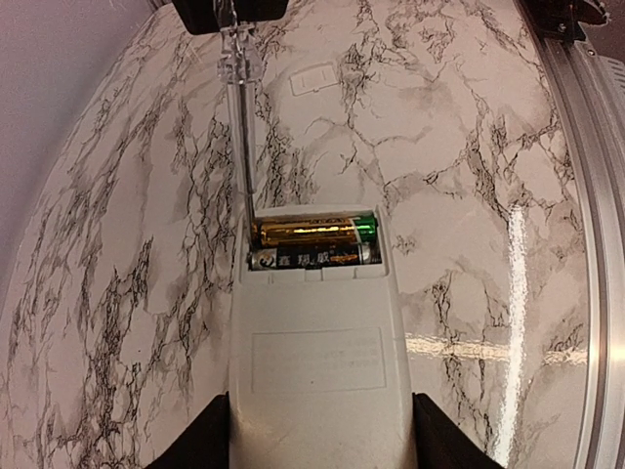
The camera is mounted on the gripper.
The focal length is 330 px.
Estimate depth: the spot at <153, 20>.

21.5 inches.

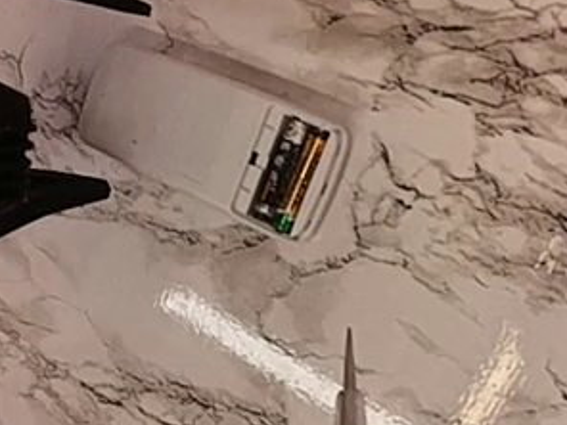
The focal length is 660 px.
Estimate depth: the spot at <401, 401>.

10.4 inches.

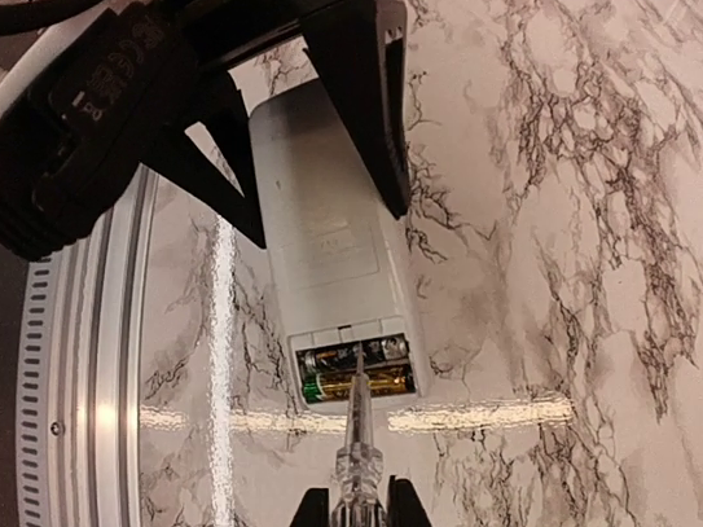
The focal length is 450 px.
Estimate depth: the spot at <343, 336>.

6.4 inches.

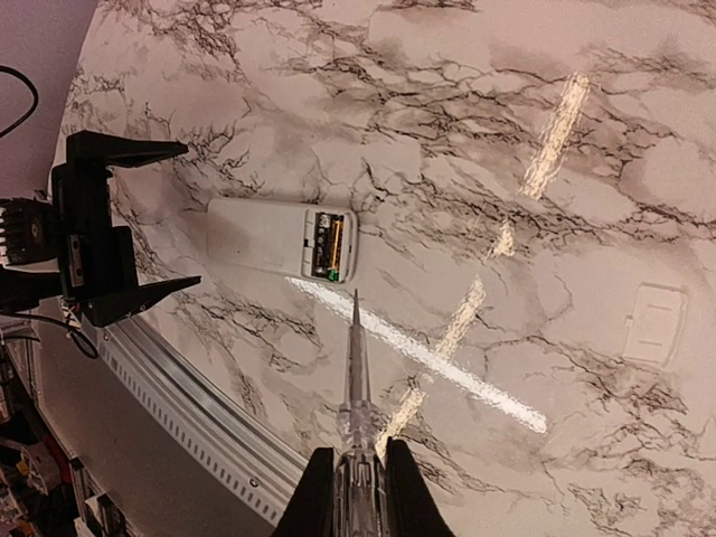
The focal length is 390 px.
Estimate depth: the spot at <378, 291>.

10.5 inches.

